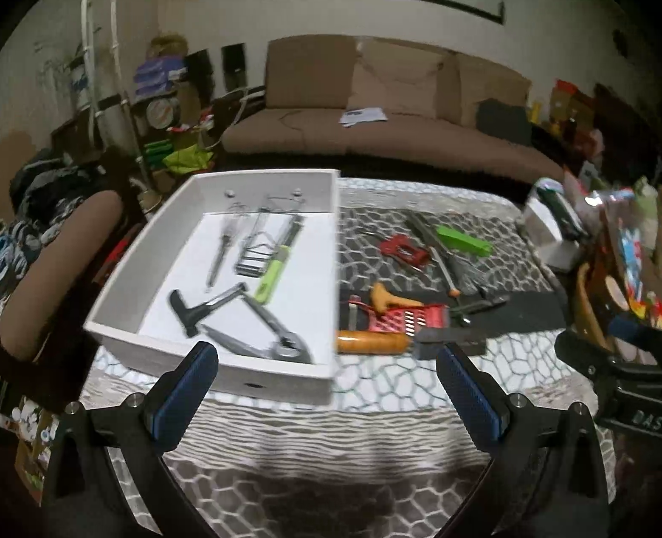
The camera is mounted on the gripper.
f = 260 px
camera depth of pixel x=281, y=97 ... 138.0 cm
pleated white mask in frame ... False
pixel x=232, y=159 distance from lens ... 114.5 cm
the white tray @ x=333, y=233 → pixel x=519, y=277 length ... 39.2 cm
